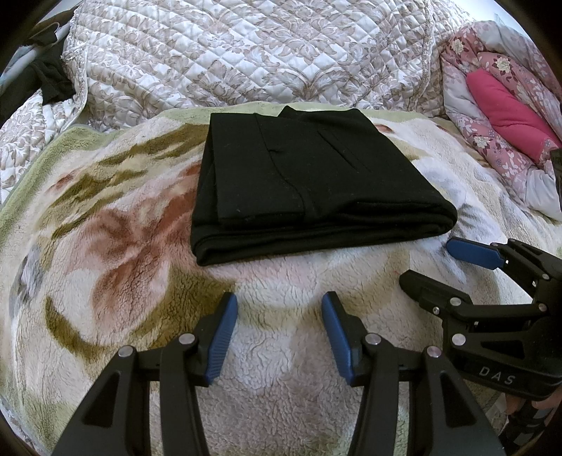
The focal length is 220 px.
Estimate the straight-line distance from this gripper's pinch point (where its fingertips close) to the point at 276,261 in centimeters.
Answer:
2.3

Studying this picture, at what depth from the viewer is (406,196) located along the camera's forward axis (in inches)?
5.12

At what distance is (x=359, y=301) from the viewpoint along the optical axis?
119mm

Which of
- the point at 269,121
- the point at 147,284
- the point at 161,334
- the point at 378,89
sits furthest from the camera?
the point at 378,89

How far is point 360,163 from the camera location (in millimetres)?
173

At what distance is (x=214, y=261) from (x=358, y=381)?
100mm

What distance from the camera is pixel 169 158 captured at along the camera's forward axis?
0.765 ft

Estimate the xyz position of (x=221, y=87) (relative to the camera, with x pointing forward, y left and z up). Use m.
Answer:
(0.313, 0.104, 0.284)

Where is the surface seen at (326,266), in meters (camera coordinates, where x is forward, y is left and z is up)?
(0.135, -0.031, -0.016)

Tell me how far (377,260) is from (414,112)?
1.404 ft

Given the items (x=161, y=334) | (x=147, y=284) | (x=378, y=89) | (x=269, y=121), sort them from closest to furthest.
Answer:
(x=161, y=334), (x=147, y=284), (x=269, y=121), (x=378, y=89)

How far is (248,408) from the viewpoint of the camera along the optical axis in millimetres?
83

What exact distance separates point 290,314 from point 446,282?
0.397 feet

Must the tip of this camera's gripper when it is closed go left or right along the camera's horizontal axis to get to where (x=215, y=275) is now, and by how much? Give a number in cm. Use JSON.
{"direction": "left", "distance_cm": 3.9}

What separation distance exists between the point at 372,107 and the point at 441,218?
0.370 metres

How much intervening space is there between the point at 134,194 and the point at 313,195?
186mm

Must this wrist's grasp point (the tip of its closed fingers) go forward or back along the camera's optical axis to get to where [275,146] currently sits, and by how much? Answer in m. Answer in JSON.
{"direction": "forward", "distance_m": 0.055}

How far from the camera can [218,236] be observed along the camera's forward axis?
125 millimetres

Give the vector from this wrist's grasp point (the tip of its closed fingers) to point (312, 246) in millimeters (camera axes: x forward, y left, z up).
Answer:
(4, -22, 31)

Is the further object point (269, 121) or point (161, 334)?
point (269, 121)

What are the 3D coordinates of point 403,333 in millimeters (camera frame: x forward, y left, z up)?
(104, -74, -54)

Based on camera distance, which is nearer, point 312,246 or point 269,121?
point 312,246

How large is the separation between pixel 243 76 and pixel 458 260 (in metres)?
0.421

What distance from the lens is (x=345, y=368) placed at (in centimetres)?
6.8

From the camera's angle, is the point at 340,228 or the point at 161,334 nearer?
the point at 161,334

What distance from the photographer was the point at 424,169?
0.706ft

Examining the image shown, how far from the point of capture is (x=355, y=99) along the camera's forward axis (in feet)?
1.210
